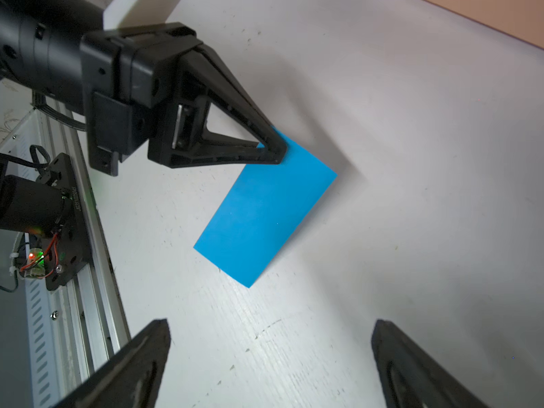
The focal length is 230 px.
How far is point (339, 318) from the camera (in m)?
0.169
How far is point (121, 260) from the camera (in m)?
0.266
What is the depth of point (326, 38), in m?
0.244
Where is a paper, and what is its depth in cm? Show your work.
Position in the image: (263, 215)
Edges: (217, 266), (306, 151)
Apparent size = √((306 − 217)² + (266 − 151)²) = 145 px
Real size ≈ 11.5 cm
Depth = focal length × real size ÷ apparent size = 230 × 11.5 ÷ 145 = 18.2 cm
